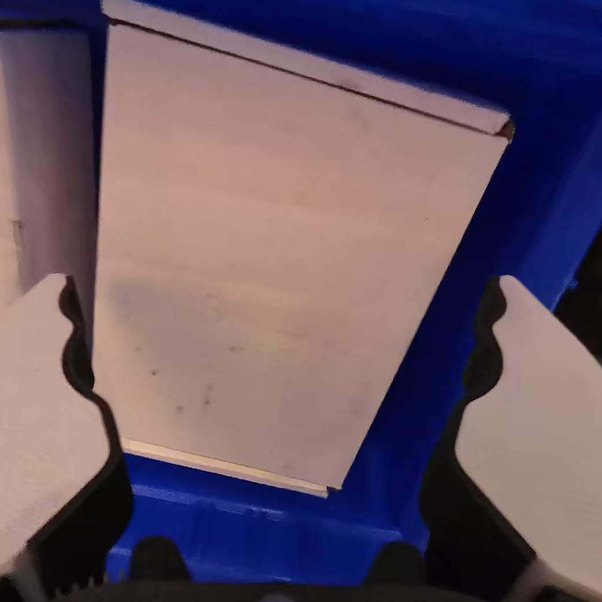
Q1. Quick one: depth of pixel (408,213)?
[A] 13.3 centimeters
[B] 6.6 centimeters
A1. [A]

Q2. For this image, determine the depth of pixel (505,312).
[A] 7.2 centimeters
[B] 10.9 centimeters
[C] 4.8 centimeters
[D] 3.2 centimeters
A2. [B]

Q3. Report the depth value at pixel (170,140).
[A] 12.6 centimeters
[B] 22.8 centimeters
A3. [A]

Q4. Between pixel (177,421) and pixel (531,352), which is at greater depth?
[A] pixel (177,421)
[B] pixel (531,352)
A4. [A]

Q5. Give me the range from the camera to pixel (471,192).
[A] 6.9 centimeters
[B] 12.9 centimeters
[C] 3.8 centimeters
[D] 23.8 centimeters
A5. [B]

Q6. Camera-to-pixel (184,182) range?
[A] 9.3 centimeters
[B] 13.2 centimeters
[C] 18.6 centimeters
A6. [B]

